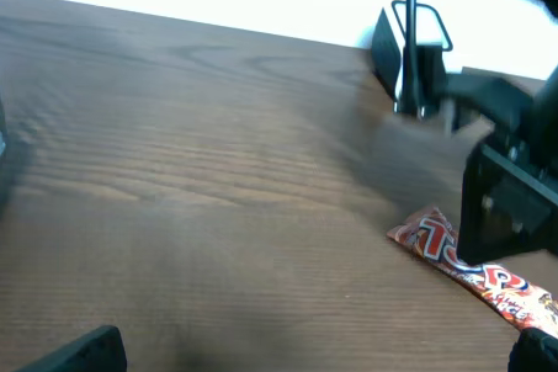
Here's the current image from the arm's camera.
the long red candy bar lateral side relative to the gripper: right
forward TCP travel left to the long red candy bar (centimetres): 16
